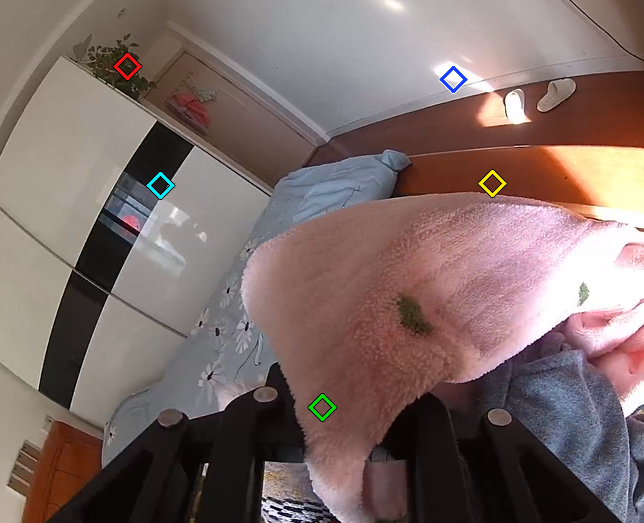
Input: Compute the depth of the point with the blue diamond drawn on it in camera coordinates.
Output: roughly 143 cm
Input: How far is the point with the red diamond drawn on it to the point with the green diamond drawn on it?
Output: roughly 230 cm
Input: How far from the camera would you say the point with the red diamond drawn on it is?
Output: roughly 144 cm
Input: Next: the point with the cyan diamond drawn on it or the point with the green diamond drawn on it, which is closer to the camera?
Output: the point with the green diamond drawn on it
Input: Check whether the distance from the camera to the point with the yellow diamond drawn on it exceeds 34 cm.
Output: yes
